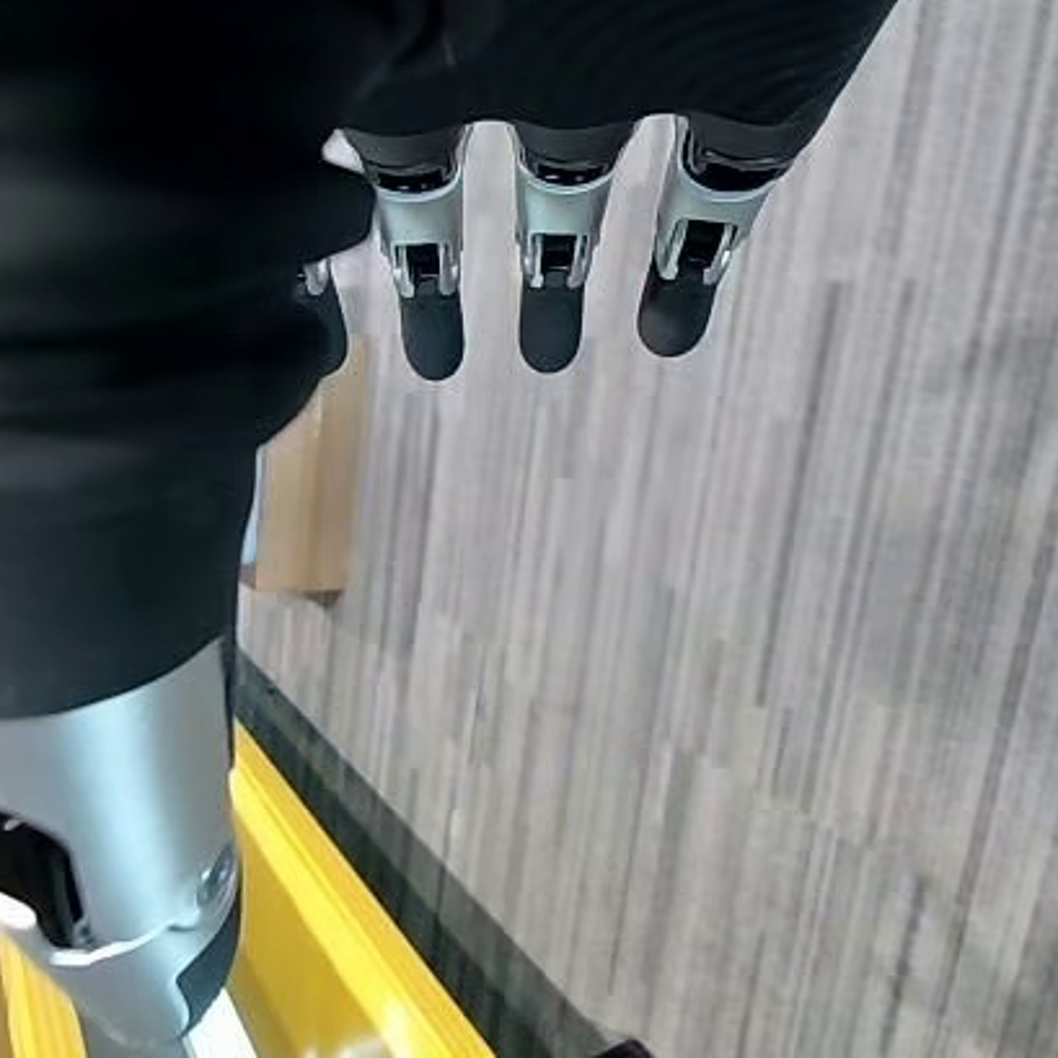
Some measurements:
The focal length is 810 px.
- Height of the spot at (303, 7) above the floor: 56 centimeters
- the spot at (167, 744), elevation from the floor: 56 centimeters
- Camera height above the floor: 59 centimeters
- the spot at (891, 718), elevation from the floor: 0 centimeters
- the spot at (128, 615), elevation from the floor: 57 centimeters
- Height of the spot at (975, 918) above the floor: 0 centimeters
